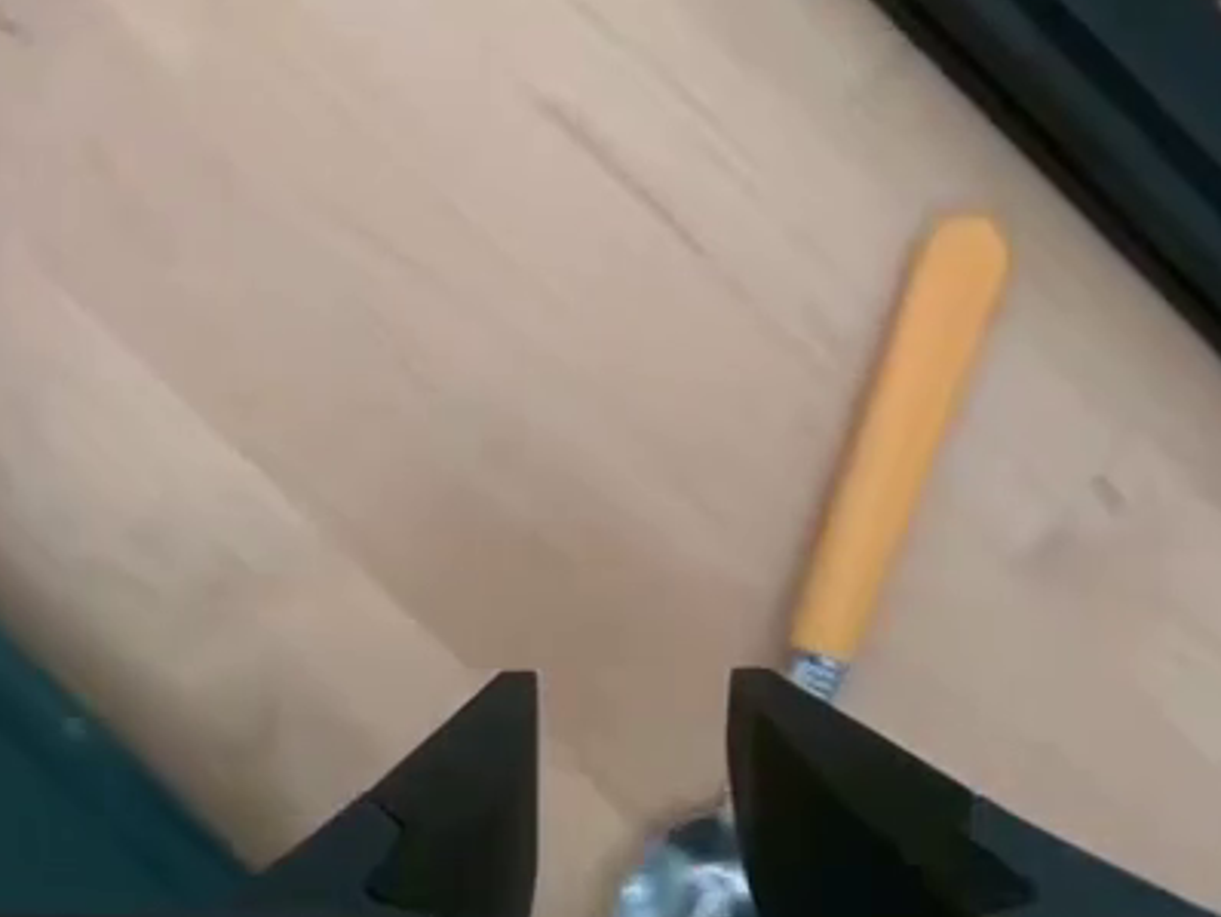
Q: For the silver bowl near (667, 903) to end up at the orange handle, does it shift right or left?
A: Right.
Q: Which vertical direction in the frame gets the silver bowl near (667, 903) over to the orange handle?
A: Up.
